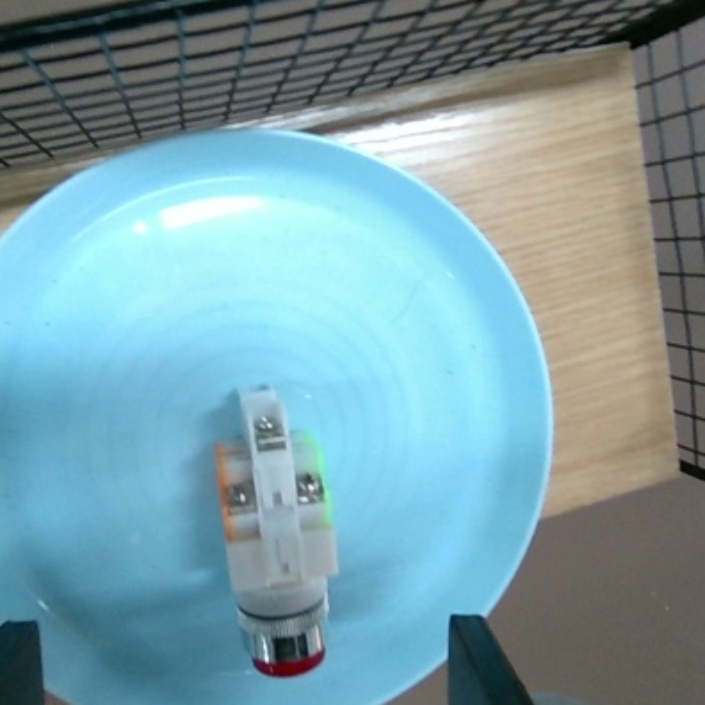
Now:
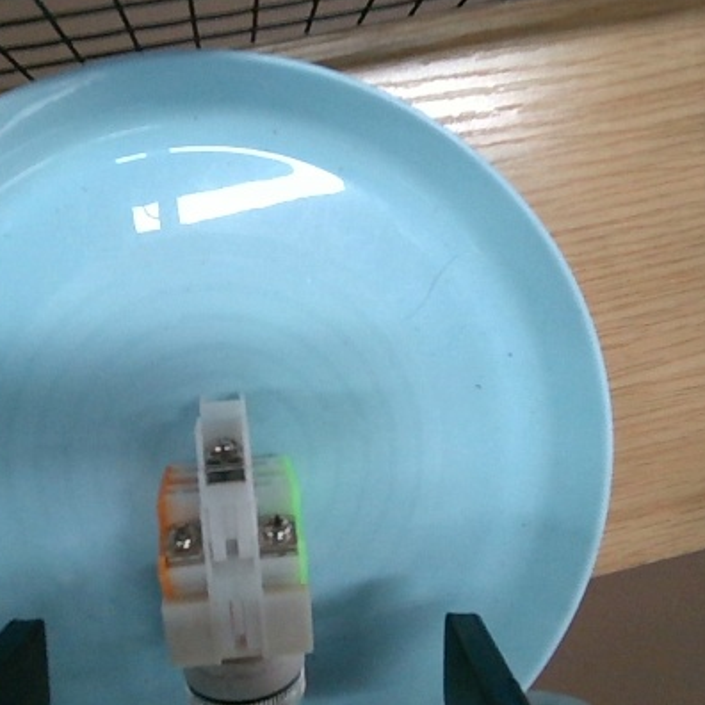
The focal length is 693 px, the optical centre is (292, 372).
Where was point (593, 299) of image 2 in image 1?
[534, 301]
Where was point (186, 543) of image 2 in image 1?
[241, 497]
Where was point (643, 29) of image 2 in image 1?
[564, 92]
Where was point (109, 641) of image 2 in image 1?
[169, 586]
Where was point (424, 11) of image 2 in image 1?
[398, 84]
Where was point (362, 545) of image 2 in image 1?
[363, 501]
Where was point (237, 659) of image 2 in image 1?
[281, 583]
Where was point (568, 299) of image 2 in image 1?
[515, 303]
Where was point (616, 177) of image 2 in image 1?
[548, 206]
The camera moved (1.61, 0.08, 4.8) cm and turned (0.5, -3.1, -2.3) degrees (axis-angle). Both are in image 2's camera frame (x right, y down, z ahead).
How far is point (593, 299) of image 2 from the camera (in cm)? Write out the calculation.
Same point in image 1: (534, 301)
Lens distortion: small
With the camera's turn undone = (534, 301) rotated by (-0.5, 3.1, 2.3) degrees = (579, 316)
Shift in y = 316 - 299 = 17 px
Pixels from centre = 316 - 372 = -56 px
Depth = (focal length * move down - pixels from centre * move ahead) / shift = (693 * 0.08 - (-56) * 4.8) / 17 = (55.44 - (-268.8)) / 17 = 324.24 / 17 = 19.1 cm
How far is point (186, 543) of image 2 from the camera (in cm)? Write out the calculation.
Same point in image 1: (241, 497)
Lens distortion: small
With the camera's turn undone = (241, 497) rotated by (-0.5, 3.1, 2.3) degrees = (273, 502)
Shift in x = 273 - 186 = 87 px
Pixels from centre = 273 - 292 = -19 px
Depth = (focal length * move right - pixels from centre * move ahead) / shift = (693 * 1.61 - (-19) * 4.8) / 87 = (1115.73 - (-91.2)) / 87 = 1206.93 / 87 = 13.9 cm
